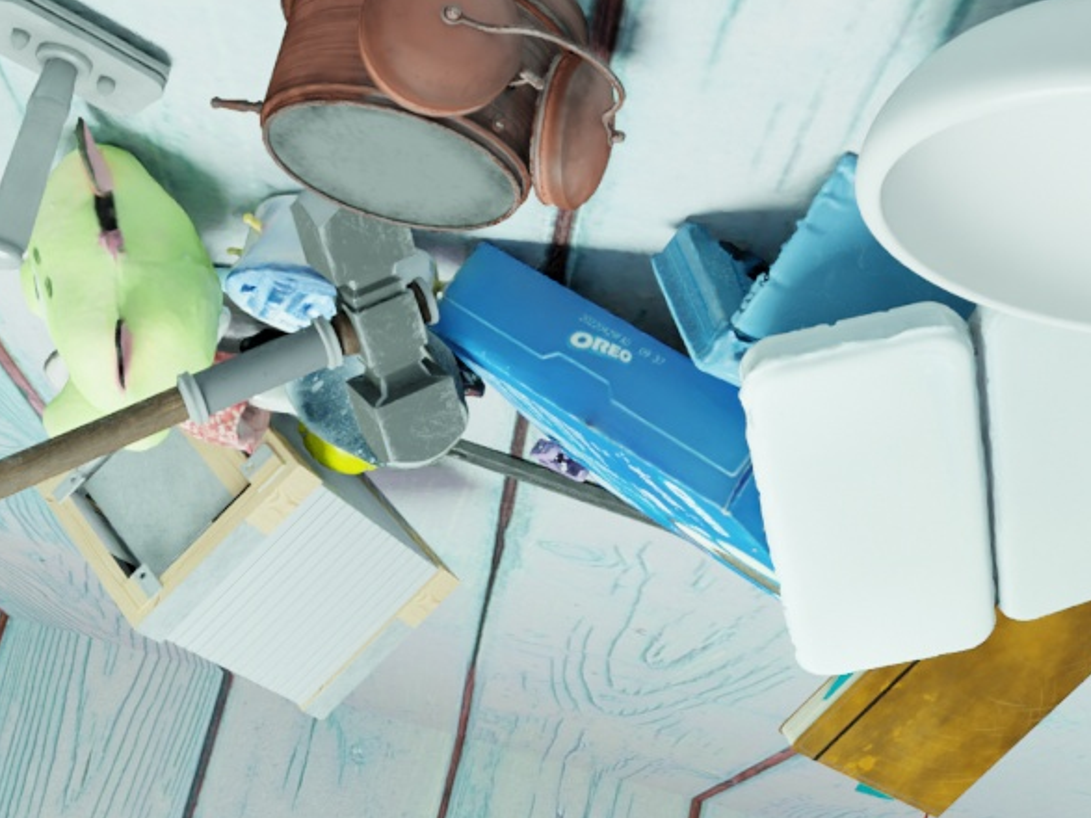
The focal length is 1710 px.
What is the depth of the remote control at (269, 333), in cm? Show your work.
Edge pixels: (223, 344), (486, 386)
Actual size across the line of sight ≈ 16.3 cm
Size in the image = √((486 - 223)² + (386 - 344)²) = 266 px
Depth = focal length × actual size / size in the image = 1710 × 16.3 / 266 = 104.8 cm
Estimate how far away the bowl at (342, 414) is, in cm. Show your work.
Edge pixels: (318, 440), (475, 378)
Actual size across the line of sight ≈ 9.6 cm
Size in the image = √((475 - 318)² + (440 - 378)²) = 169 px
Depth = focal length × actual size / size in the image = 1710 × 9.6 / 169 = 97.1 cm
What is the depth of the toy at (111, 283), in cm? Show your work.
Edge pixels: (81, 131), (121, 409)
Actual size across the line of sight ≈ 14.7 cm
Size in the image = √((121 - 81)² + (409 - 131)²) = 281 px
Depth = focal length × actual size / size in the image = 1710 × 14.7 / 281 = 89.5 cm
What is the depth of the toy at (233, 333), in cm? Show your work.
Edge pixels: (52, 389), (270, 333)
Actual size across the line of sight ≈ 13.5 cm
Size in the image = √((270 - 52)² + (389 - 333)²) = 225 px
Depth = focal length × actual size / size in the image = 1710 × 13.5 / 225 = 102.6 cm
